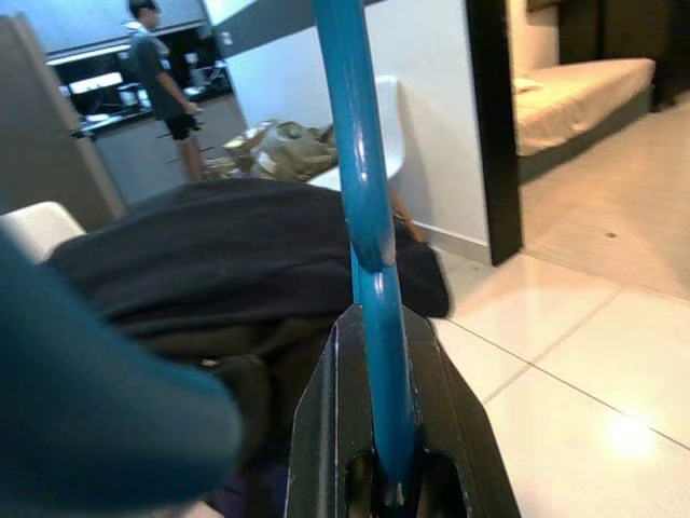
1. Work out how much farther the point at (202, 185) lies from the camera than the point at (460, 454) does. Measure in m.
0.312
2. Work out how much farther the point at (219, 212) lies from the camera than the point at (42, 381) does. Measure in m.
0.222
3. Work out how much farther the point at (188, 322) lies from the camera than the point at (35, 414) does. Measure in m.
0.130
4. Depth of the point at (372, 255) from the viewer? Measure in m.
0.066
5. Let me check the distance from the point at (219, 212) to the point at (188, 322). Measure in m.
0.113
